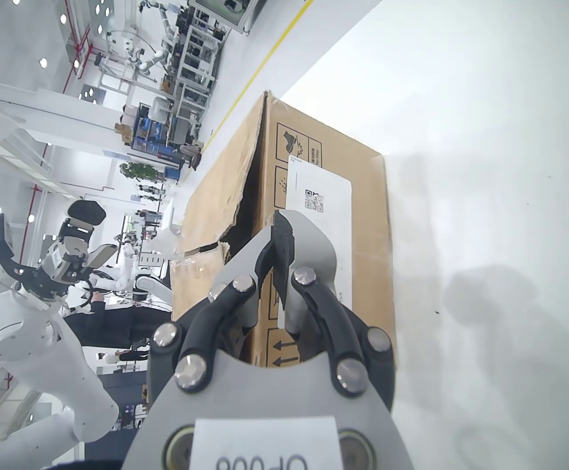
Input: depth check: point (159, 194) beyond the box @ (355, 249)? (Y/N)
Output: Y
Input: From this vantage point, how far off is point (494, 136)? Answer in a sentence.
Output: Looking through the camera, point (494, 136) is about 0.159 meters away.
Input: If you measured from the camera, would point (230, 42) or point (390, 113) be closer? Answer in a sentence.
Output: Between point (390, 113) and point (230, 42), the nearer to the camera turns out to be point (390, 113).
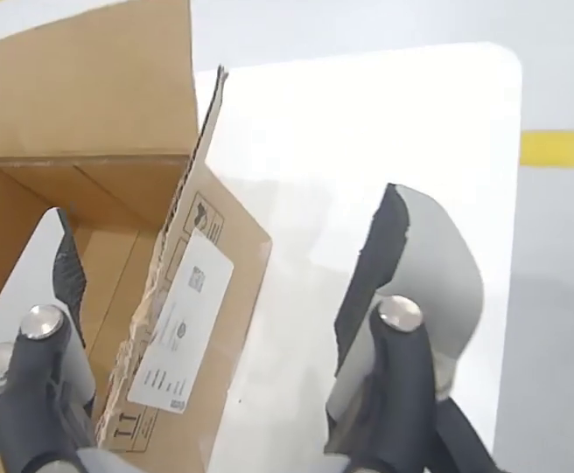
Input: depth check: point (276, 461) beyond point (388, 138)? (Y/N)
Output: N
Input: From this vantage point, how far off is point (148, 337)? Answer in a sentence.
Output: Looking through the camera, point (148, 337) is about 0.285 meters away.
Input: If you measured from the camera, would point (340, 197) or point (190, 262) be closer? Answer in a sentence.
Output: Between point (190, 262) and point (340, 197), the nearer to the camera turns out to be point (190, 262).
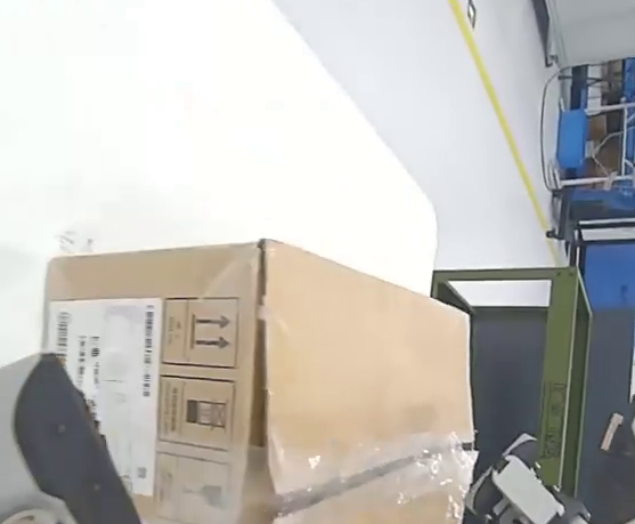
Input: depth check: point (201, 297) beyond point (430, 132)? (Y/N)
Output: N
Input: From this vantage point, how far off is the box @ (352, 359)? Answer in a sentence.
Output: Looking through the camera, the box @ (352, 359) is about 0.313 meters away.
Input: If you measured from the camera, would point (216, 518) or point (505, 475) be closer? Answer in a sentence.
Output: Between point (505, 475) and point (216, 518), the nearer to the camera turns out to be point (216, 518).
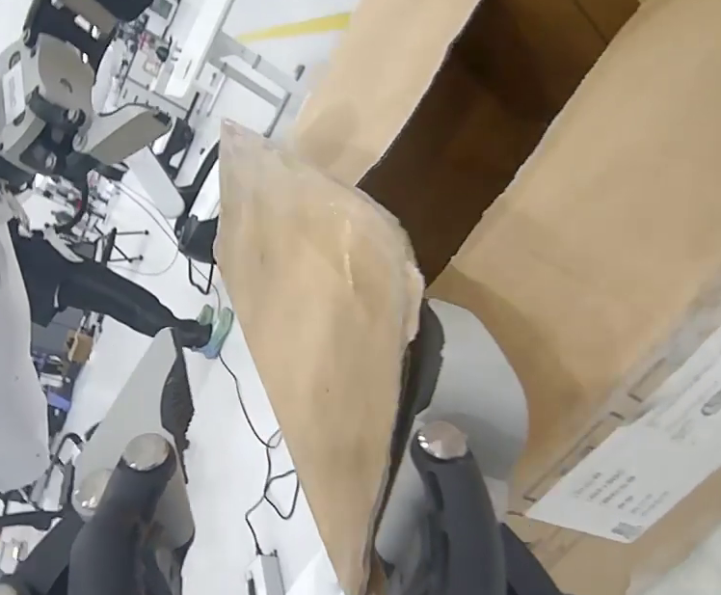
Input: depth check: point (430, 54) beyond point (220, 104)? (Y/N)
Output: N
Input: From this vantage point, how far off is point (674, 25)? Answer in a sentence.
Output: Looking through the camera, point (674, 25) is about 0.150 meters away.
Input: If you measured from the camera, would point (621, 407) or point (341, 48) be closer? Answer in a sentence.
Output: Between point (341, 48) and point (621, 407), the nearer to the camera turns out to be point (621, 407).
